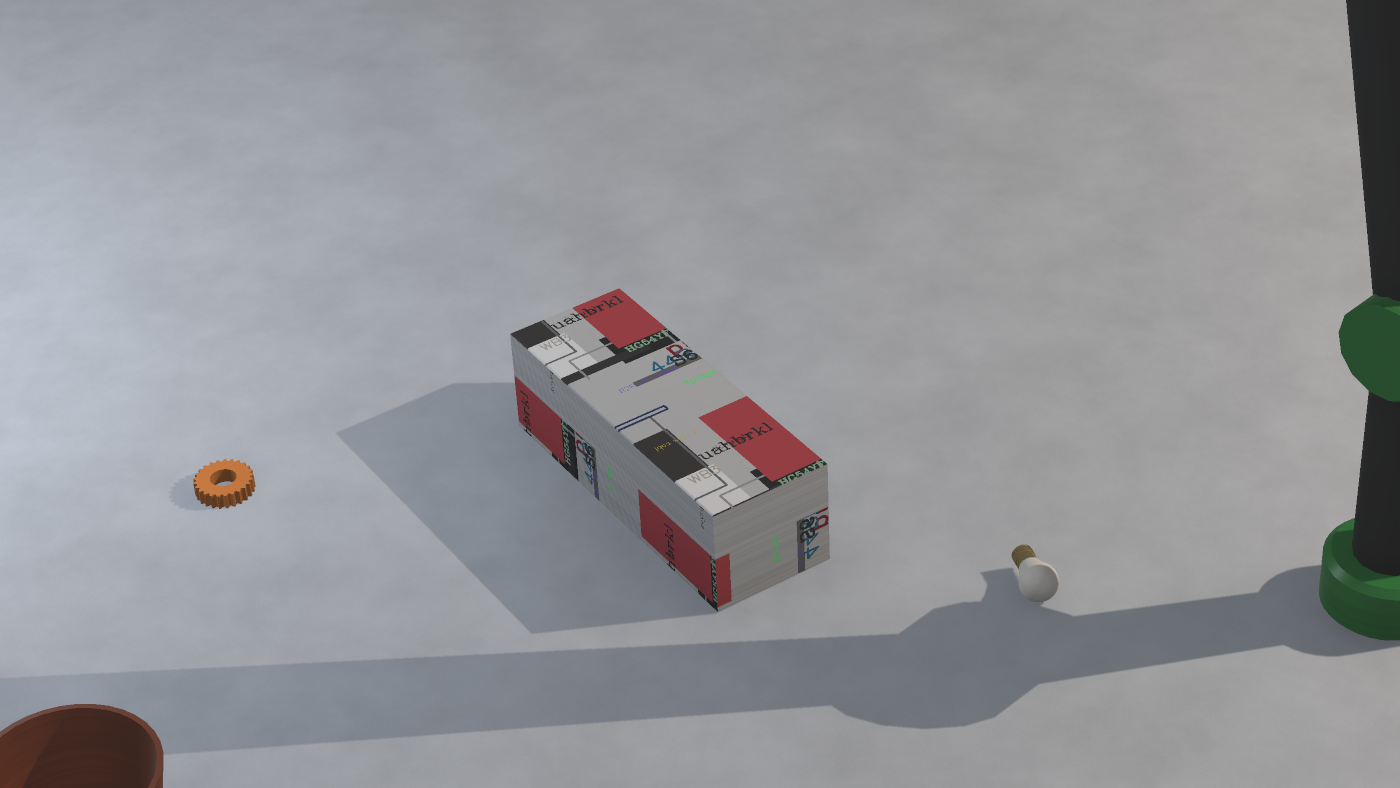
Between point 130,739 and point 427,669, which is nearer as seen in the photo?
point 130,739

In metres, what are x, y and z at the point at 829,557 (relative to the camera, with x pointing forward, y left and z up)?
(1.654, -0.070, -0.088)

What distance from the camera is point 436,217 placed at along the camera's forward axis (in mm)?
1939

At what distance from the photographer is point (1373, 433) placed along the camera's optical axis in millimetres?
1530

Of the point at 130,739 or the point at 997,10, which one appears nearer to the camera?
the point at 130,739

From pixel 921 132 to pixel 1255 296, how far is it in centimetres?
27.3

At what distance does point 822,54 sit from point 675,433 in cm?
51.4

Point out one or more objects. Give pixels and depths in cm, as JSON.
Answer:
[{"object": "bulb", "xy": [1034, 575], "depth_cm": 160.7}, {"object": "box", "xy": [672, 448], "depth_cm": 163.0}]

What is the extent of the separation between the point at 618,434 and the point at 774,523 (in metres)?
0.10

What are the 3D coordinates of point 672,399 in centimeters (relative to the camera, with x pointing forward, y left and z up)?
(166.5, 1.5, -0.3)

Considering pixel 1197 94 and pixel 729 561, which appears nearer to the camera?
pixel 729 561

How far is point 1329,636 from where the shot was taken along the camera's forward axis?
62.52 inches

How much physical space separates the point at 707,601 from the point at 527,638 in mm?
98

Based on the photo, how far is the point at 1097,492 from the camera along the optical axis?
1690 millimetres

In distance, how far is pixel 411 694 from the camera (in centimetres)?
158.3

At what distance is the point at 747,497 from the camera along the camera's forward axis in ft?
5.23

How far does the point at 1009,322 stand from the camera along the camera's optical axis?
5.977ft

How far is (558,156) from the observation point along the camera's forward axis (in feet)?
6.53
